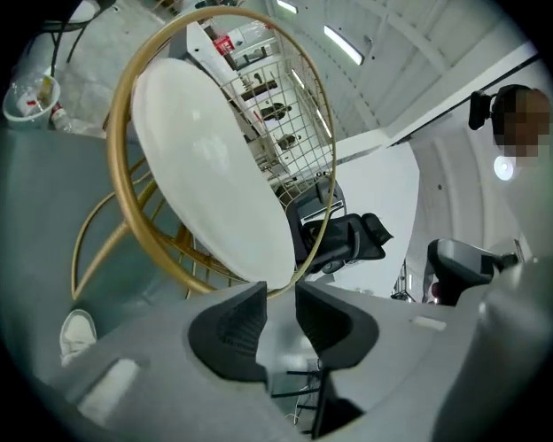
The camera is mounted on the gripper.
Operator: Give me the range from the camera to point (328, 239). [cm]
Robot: 96.9 cm
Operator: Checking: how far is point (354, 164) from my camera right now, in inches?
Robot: 99.5 in
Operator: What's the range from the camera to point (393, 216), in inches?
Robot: 98.5 in
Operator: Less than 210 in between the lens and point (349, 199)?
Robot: yes
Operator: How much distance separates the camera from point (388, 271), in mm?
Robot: 2652 mm
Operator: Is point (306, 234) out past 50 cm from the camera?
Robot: yes
